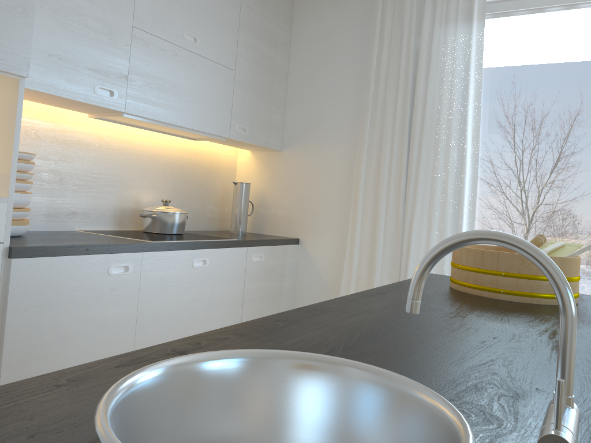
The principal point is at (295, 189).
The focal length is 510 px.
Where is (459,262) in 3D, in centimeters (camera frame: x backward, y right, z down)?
(-159, 51, 23)

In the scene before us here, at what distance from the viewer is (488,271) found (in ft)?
4.91

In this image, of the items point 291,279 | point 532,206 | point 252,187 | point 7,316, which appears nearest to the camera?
point 7,316

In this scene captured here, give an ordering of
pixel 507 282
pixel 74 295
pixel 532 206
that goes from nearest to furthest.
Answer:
pixel 507 282
pixel 74 295
pixel 532 206

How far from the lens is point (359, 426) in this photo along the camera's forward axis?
71 cm

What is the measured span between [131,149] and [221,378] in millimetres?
2442

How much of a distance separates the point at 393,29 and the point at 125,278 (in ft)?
7.12

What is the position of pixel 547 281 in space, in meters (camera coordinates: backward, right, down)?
(-1.45, 0.71, 0.26)

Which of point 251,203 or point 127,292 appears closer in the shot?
point 127,292

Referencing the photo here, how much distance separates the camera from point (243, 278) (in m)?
2.97

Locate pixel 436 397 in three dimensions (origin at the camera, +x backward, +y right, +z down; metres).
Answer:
(-0.63, 0.17, 0.26)

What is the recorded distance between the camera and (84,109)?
244 centimetres

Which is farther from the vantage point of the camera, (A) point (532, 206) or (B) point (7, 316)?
(A) point (532, 206)

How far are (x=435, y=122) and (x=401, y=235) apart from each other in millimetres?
697

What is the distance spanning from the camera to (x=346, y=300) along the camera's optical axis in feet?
4.12

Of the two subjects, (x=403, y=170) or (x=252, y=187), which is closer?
(x=403, y=170)

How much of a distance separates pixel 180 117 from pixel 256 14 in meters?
0.98

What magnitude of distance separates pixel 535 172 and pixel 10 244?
2.60 metres

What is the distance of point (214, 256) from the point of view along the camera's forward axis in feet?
8.99

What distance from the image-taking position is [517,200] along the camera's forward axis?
9.52ft

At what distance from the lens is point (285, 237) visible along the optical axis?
3.51m

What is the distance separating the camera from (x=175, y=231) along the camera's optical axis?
9.54 feet

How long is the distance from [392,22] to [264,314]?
2000 millimetres
